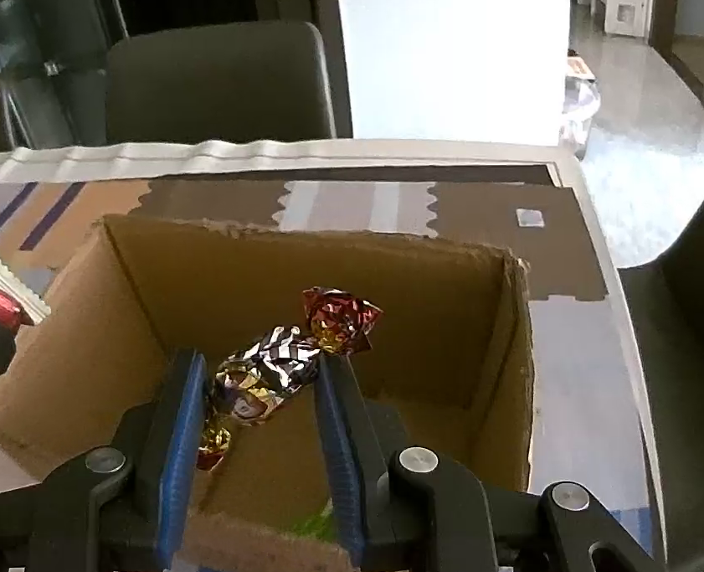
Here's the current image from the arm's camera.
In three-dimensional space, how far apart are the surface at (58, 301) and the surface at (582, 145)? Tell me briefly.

Somewhere around 192.9 cm.

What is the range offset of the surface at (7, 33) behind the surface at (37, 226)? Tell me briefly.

90.7 cm behind.

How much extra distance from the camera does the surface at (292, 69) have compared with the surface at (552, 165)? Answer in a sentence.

It's 12.5 cm farther away.

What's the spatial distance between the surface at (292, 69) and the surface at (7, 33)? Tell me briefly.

roughly 154.4 cm

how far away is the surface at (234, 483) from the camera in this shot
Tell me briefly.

Roughly 30.7 cm from the viewpoint.

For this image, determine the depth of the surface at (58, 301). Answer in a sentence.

It's roughly 23.9 cm from the lens.

